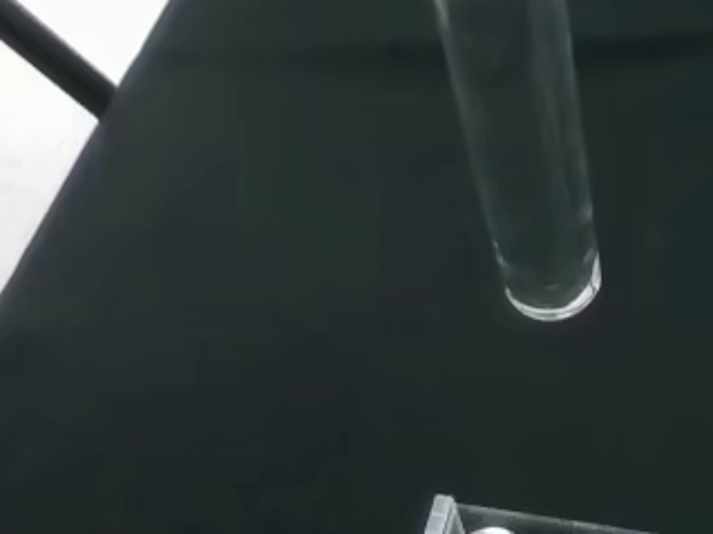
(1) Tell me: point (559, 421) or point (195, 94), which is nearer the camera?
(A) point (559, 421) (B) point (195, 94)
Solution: (A)
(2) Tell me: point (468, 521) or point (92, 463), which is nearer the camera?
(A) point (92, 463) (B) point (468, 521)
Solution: (B)
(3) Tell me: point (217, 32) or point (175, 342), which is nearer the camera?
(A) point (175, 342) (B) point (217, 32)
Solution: (A)
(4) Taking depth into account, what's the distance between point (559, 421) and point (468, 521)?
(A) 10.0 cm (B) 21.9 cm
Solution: (A)
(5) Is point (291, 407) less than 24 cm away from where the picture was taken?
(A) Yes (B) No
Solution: (B)
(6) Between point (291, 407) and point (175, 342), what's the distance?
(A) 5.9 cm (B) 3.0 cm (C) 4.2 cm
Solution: (A)
